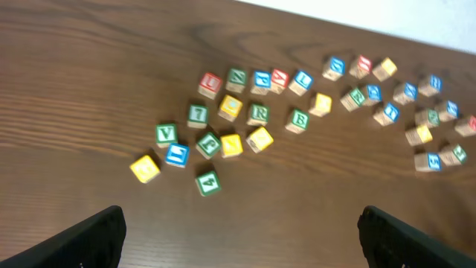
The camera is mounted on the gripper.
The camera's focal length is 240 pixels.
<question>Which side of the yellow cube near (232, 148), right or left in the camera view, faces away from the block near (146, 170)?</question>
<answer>right</answer>
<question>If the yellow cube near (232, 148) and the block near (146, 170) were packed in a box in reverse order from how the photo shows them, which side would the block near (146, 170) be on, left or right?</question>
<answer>right</answer>
